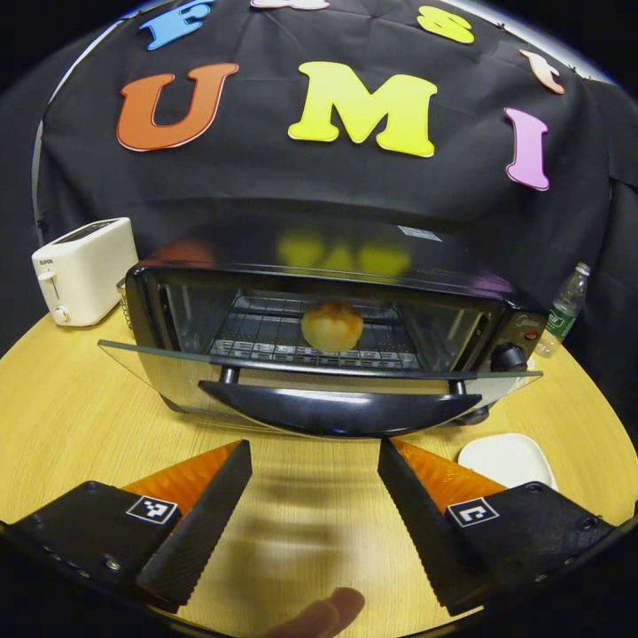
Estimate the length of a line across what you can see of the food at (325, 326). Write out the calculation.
Physical size ≈ 6.3 cm
Endpoints: (301, 326), (362, 326)
Apparent size = 362 − 301 = 61 px
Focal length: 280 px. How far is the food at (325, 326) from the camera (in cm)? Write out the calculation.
Depth = focal length × physical size / apparent size = 280 × 6.3 / 61 = 28.9 cm
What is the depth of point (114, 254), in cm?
39.1
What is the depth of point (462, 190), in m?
0.519
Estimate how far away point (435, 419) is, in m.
0.115
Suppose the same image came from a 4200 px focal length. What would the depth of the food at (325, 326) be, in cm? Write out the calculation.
Depth = focal length × physical size / apparent size = 4200 × 6.3 / 61 = 433.8 cm
